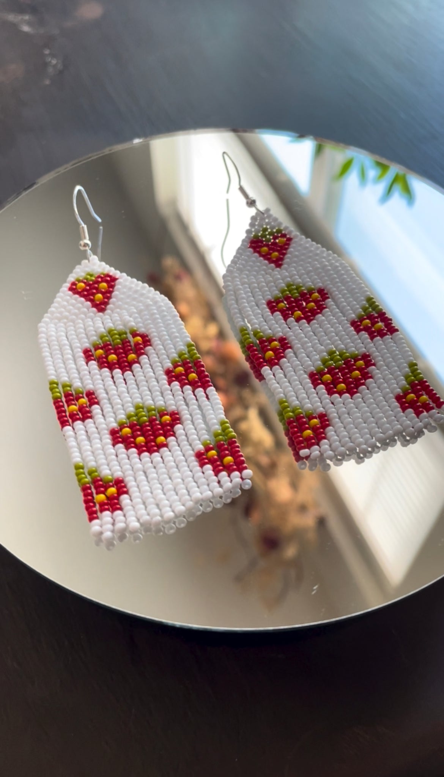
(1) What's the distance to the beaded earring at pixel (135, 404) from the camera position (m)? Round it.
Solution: The estimated depth of the beaded earring at pixel (135, 404) from the camera is 0.25 m.
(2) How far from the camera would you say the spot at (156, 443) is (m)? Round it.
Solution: The spot at (156, 443) lies at roughly 0.24 m from the camera.
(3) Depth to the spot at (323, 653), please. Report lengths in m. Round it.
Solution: The depth at the spot at (323, 653) is 0.24 m.
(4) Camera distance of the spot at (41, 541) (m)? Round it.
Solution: In this image, the depth of the spot at (41, 541) is roughly 0.24 m.
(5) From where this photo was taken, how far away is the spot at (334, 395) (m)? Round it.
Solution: The spot at (334, 395) has a depth from the camera of 0.25 m.
